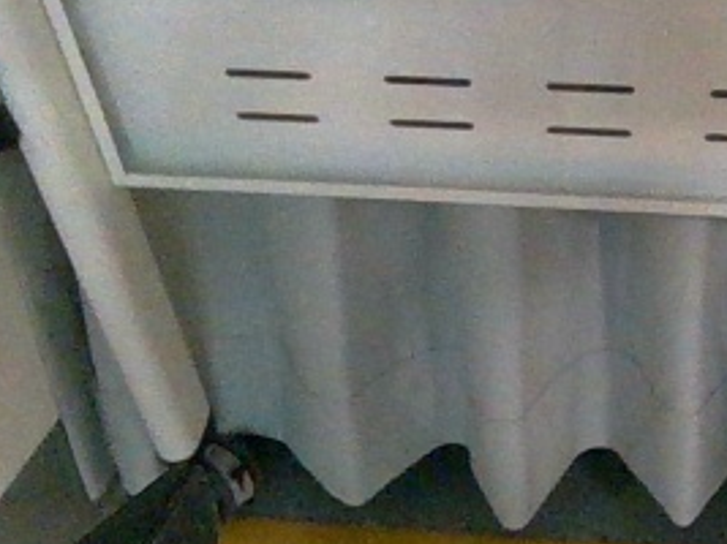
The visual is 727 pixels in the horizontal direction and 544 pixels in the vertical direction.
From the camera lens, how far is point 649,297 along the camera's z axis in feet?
2.31

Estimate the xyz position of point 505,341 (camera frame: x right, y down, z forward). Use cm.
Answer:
(9.7, 4.7, 73.5)

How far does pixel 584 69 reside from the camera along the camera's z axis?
20.47 inches

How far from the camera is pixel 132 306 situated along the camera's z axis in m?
0.68

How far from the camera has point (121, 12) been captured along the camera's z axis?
20.80 inches

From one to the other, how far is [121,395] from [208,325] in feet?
0.26

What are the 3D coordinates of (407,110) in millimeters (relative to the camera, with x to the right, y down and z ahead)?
(23, -83, 555)

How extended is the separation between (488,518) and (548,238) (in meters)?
0.23

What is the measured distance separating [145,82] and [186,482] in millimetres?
484

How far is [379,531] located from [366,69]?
39.9 cm

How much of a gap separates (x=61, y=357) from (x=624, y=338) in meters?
0.40

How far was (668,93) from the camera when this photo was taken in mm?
520

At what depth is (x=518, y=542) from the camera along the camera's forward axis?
2.615ft

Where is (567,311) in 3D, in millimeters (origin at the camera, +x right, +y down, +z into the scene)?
(143, 27, 747)

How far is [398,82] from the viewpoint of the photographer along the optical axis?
545 millimetres

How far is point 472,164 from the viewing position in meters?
0.57

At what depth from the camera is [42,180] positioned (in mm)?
589
